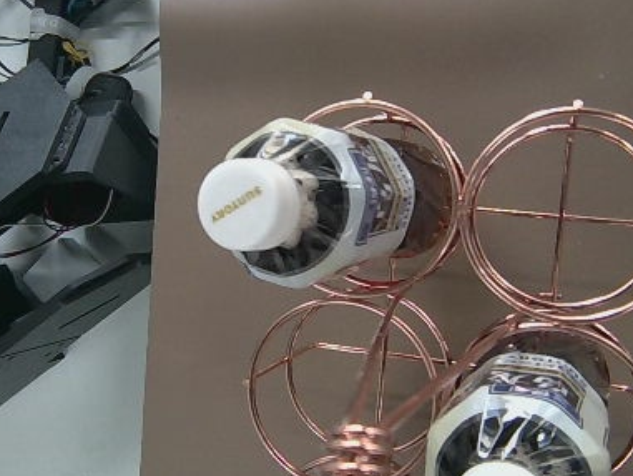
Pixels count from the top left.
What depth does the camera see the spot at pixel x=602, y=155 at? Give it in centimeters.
47.6 cm
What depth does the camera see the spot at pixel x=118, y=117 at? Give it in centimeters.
54.2 cm
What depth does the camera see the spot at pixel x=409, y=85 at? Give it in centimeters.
49.8 cm
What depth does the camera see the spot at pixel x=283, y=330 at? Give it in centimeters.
51.3 cm
